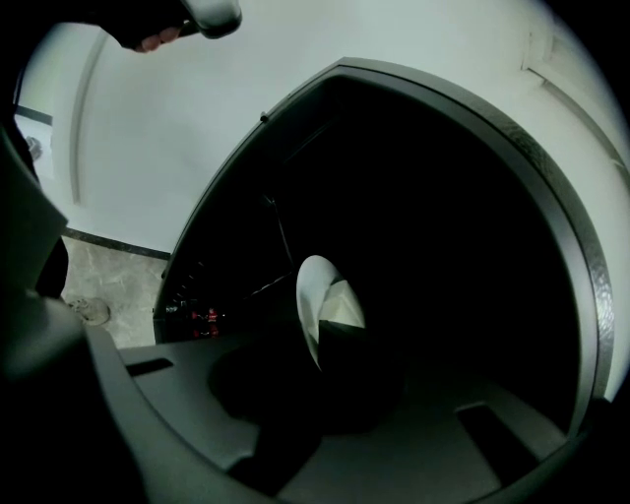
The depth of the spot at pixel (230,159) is 13.8 centimetres.
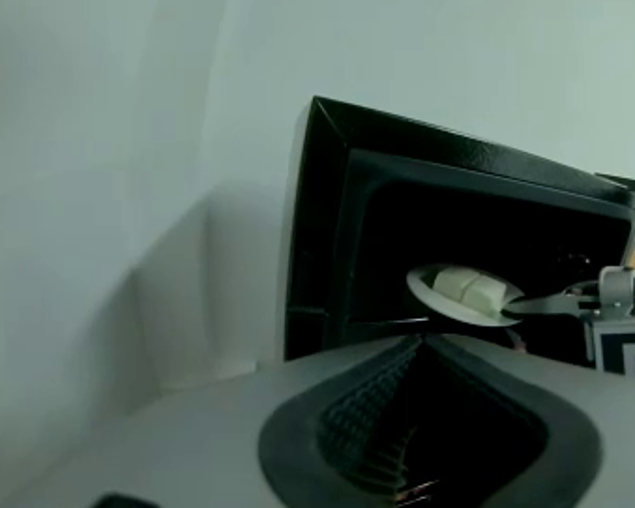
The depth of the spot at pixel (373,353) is 10.0 centimetres.
